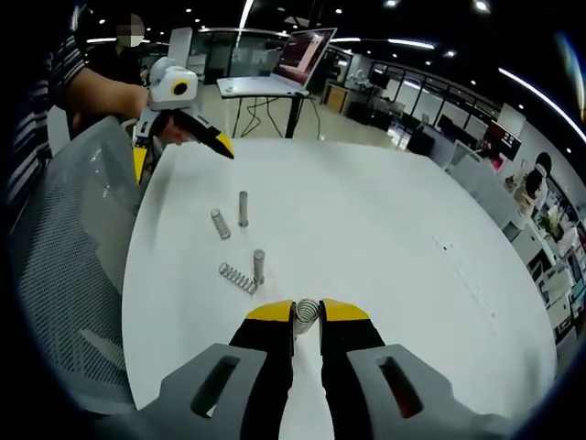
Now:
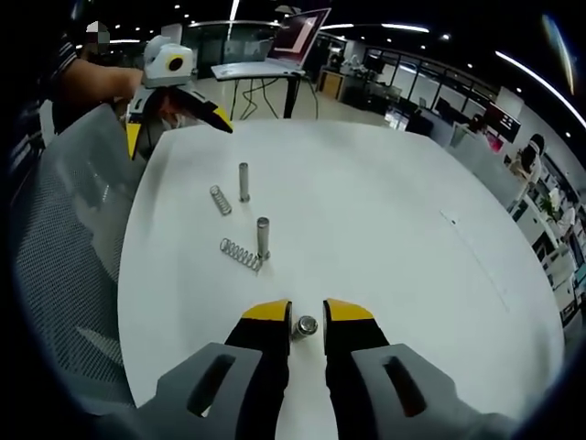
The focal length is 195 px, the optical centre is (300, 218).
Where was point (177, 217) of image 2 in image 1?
[179, 237]
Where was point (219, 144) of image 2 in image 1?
[221, 164]
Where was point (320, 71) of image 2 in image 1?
[325, 84]
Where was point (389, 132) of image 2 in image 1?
[389, 154]
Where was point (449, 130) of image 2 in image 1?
[450, 147]
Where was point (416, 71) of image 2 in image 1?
[420, 87]
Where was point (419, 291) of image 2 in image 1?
[404, 317]
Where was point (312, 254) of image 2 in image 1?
[304, 280]
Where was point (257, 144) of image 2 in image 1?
[258, 165]
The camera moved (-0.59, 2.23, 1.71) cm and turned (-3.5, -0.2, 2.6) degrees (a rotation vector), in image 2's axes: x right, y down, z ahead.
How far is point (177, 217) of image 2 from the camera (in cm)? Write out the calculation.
In image 1: (179, 237)
Lens distortion: too large to triangulate
Estimated depth: about 23.0 cm
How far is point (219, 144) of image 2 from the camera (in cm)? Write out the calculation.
In image 1: (221, 164)
Lens distortion: too large to triangulate
Estimated depth: about 38.4 cm
